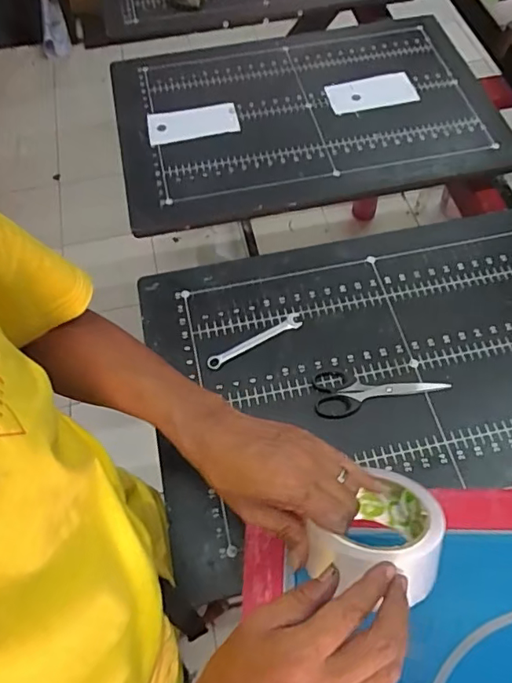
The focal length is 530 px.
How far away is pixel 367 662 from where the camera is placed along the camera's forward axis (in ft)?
0.975

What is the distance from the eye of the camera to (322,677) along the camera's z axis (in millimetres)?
294

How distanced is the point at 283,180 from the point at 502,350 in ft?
1.291

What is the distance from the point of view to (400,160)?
81.1 cm

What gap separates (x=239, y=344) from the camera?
64.5 cm

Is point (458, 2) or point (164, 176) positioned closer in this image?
point (164, 176)

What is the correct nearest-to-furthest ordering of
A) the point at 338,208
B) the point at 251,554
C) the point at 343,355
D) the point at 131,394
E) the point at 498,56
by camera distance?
the point at 131,394, the point at 251,554, the point at 343,355, the point at 498,56, the point at 338,208

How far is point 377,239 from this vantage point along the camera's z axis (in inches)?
28.92

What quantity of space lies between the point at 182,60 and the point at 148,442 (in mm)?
691

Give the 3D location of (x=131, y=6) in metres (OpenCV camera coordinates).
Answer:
(-0.256, -0.689, 1.087)

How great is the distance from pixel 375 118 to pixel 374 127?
26mm

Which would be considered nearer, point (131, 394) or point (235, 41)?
point (131, 394)

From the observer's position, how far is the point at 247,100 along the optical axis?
2.925ft

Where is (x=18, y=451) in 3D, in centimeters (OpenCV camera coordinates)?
(-12.1, 5.6, 26.9)

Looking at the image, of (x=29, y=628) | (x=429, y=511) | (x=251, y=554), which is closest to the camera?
(x=29, y=628)

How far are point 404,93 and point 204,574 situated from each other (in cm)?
80.4

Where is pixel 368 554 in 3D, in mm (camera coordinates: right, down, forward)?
(75, 141, 350)

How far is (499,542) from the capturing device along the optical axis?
0.477 meters

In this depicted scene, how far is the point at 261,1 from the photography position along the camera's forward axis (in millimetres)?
1050

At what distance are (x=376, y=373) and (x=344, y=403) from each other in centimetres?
5.8

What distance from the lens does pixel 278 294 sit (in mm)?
687

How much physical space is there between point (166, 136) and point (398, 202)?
4.669 feet

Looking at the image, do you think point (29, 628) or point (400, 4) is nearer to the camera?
point (29, 628)
